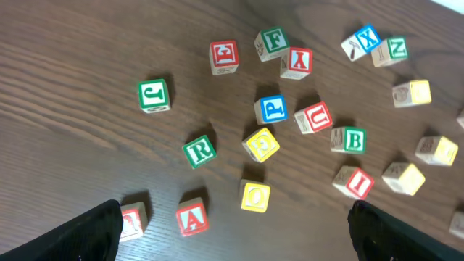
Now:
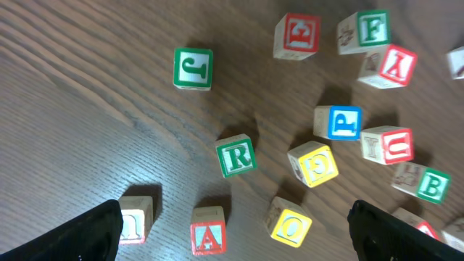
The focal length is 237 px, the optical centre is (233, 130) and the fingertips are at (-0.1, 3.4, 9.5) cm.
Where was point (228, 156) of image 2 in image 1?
[192, 152]
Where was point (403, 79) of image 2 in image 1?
[307, 68]
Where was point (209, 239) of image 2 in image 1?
[193, 220]
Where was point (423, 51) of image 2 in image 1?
[322, 47]
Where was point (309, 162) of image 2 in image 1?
[255, 143]
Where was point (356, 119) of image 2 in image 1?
[281, 103]
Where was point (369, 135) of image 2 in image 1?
[298, 114]
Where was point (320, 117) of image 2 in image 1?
[257, 109]
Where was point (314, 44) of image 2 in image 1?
[235, 58]
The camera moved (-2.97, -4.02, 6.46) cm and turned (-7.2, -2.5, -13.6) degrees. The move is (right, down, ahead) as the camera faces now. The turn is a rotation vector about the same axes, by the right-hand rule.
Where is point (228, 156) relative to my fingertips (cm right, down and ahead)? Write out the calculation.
Same point in image 1: (192, 152)
Lens distortion: small
Corrected for the turn = (192, 152) rotated by (7.2, 2.5, 13.6) degrees = (202, 113)
Shift in y = 113 - 156 = -43 px
Pixels from centre = 113 - 130 = -17 px
Depth = (focal length · move down - pixels from centre · move ahead) / shift = (237 · (-4.02) - (-17) · 6.46) / (-43) = (-952.74 - (-109.82)) / (-43) = -842.92 / (-43) = 19.6 cm
Right of the camera = (x - centre x) · depth / focal length = (228 - 233) · 19.6 / 237 = -0.4 cm
Down from the camera = (y - centre y) · depth / focal length = (156 - 130) · 19.6 / 237 = 2.2 cm
Offset = (right, down, depth) - fingertips = (-0.4, 2.2, 19.6) - (-0.1, 3.4, 9.5) = (-0.3, -1.2, 10.1) cm
Between the fingers? no
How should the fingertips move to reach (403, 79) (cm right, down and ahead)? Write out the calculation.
Same point in image 1: (307, 68)
Lens distortion: small
Corrected for the turn = (307, 68) rotated by (7.2, 2.5, 13.6) degrees = (338, 56)
Shift in x = 338 - 403 = -65 px
Pixels from centre = 338 - 233 = 105 px
Depth = (focal length · move right - pixels from centre · move ahead) / shift = (237 · (-2.97) - 105 · 6.46) / (-65) = (-703.89 - 678.3) / (-65) = -1382.19 / (-65) = 21.3 cm
Right of the camera ≈ 15.5 cm
Down from the camera ≈ -4.7 cm
Offset = (right, down, depth) - fingertips = (15.5, -4.7, 21.3) - (-0.1, 3.4, 9.5) = (15.6, -8.1, 11.8) cm
Between the fingers? no
